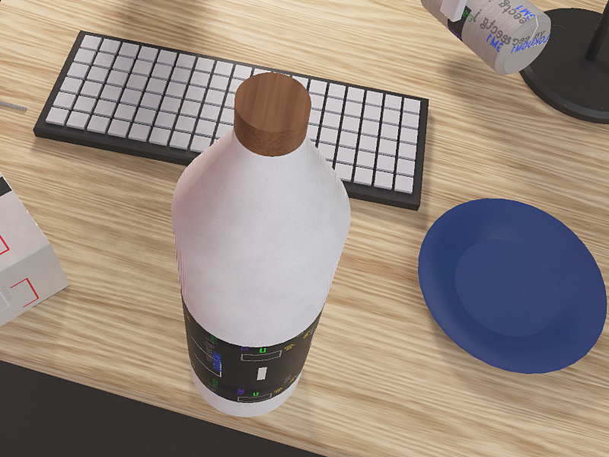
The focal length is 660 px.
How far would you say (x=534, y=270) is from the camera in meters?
0.591

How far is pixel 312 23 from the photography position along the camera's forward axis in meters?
0.722

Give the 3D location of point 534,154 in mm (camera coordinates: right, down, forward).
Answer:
(231, -75, 664)

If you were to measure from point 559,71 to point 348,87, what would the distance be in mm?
231

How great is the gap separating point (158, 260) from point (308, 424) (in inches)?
7.29

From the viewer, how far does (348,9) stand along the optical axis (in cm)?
73.9

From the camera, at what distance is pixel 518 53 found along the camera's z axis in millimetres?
611

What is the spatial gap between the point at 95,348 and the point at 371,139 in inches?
12.17

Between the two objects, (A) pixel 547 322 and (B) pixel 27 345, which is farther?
(A) pixel 547 322

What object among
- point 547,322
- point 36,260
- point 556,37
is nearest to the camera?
point 36,260

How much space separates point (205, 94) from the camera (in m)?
0.638

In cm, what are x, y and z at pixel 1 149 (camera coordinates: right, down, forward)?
(-27.4, -7.1, 59.8)

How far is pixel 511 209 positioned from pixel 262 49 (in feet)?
0.992

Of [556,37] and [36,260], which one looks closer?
[36,260]

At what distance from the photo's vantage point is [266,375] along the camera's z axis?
1.369 ft

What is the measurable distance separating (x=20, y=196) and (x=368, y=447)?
0.362 meters

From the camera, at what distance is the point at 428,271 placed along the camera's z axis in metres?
0.567

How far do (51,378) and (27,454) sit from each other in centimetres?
13.8

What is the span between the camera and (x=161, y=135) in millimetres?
604

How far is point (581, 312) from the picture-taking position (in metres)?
0.566

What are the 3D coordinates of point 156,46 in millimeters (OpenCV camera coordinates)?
(-148, -182, 662)

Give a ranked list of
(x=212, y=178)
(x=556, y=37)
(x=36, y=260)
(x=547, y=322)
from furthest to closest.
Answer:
1. (x=556, y=37)
2. (x=547, y=322)
3. (x=36, y=260)
4. (x=212, y=178)

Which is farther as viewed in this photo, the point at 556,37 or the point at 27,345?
the point at 556,37
